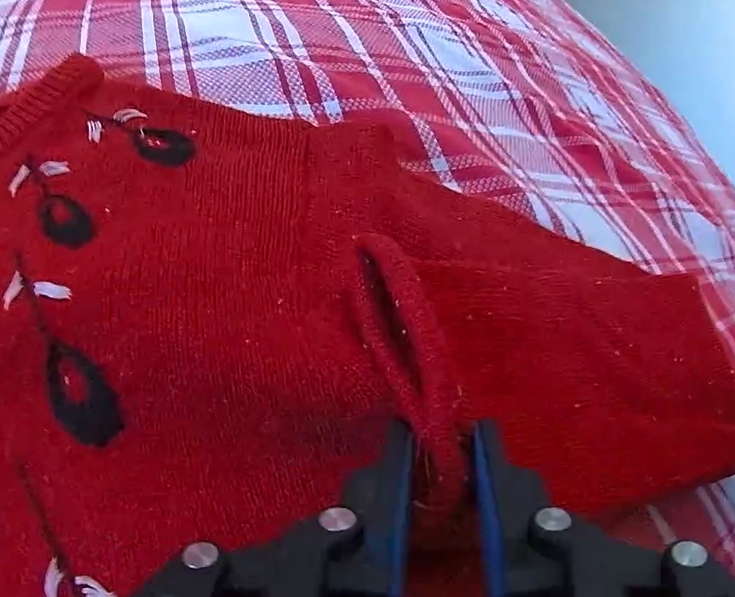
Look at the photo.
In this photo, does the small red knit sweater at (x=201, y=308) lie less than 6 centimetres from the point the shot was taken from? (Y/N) N
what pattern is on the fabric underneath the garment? red and white plaid
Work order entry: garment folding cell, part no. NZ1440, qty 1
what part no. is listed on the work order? NZ1440
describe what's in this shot A gripper is pinching a fold of a red knit sweater with dark teardrop-shaped decorations, laid out on a plaid cloth surface.
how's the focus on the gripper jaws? The jaws look blurry and out of focus.
